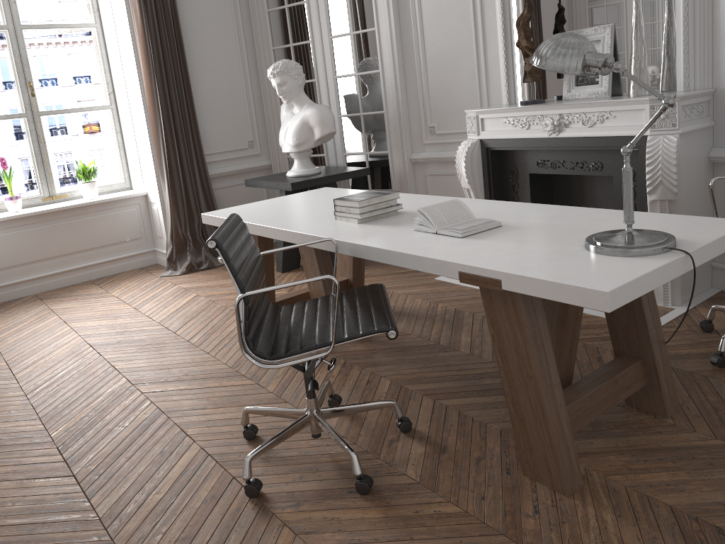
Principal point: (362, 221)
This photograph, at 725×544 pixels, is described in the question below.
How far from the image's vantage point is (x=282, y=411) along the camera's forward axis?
2.45 meters

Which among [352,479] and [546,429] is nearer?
[546,429]

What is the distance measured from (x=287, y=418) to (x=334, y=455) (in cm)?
39

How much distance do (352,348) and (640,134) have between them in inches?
77.2

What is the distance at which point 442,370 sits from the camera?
2.99 metres

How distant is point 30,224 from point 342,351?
3.34 m

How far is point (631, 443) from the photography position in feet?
7.32

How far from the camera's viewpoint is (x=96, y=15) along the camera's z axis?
5.68 m

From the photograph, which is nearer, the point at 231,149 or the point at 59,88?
the point at 231,149

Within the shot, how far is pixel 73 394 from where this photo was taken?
3189 mm

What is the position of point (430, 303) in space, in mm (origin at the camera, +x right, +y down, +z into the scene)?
(429, 517, 3933)

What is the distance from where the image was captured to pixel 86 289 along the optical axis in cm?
524

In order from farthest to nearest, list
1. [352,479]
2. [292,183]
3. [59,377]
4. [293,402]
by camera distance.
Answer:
[292,183] → [59,377] → [293,402] → [352,479]

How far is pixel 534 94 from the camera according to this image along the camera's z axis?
432 centimetres

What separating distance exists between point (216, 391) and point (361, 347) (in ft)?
2.59

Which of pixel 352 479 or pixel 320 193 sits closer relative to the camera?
pixel 352 479

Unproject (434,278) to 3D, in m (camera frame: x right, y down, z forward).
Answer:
(0.51, 0.40, 4.46)

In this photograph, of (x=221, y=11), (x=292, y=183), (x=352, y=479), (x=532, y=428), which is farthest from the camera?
(x=221, y=11)

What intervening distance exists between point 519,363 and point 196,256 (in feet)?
13.1

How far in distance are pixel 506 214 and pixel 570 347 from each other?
0.65m

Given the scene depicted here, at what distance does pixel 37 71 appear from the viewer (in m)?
7.98

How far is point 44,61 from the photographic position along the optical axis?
802 centimetres

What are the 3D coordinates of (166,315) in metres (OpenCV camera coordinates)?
(-1.35, 0.65, 4.30)
